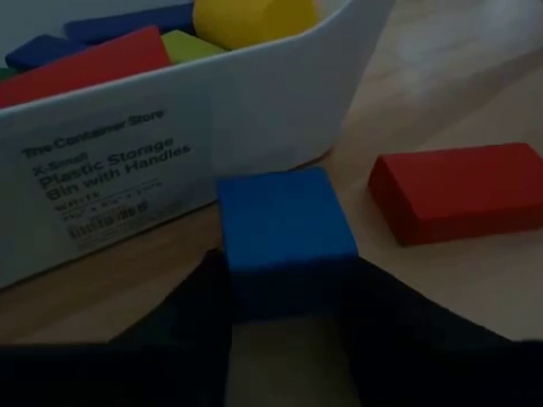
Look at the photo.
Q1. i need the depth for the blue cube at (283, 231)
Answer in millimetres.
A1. Approximately 92 millimetres.

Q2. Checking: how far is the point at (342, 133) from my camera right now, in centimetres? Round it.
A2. 16 centimetres from the camera.

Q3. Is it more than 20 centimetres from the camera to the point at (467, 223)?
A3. No.

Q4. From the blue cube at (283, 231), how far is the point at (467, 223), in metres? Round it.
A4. Just about 0.07 metres.

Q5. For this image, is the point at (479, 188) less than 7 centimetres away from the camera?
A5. No.

